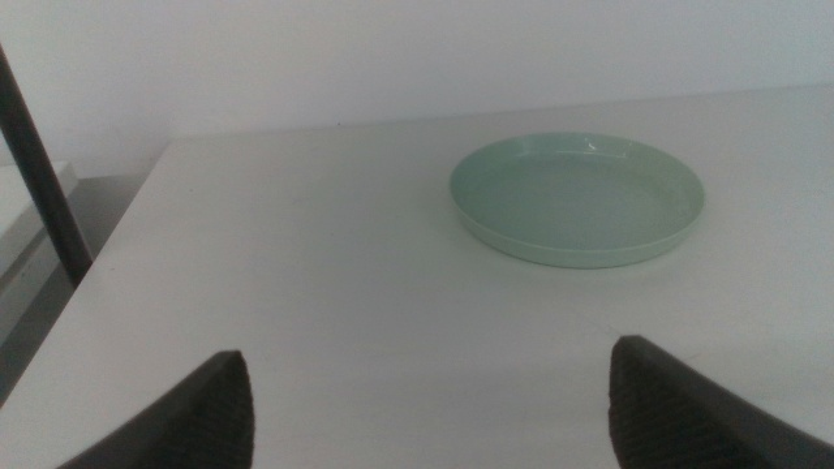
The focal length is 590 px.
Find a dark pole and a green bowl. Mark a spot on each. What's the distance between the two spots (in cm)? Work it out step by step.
Dark pole: at (24, 142), depth ≈ 38.1 cm
Green bowl: at (580, 201), depth ≈ 46.5 cm
Gap in the image plane ≈ 38.2 cm
Depth gap = 46.5 - 38.1 = 8.4 cm
Total distance = √(gap in the image plane² + depth gap²) = √(38.2² + 8.4²) = 39.1 cm
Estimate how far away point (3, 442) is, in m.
0.300
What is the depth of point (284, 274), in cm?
41.0
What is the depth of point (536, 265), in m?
0.400
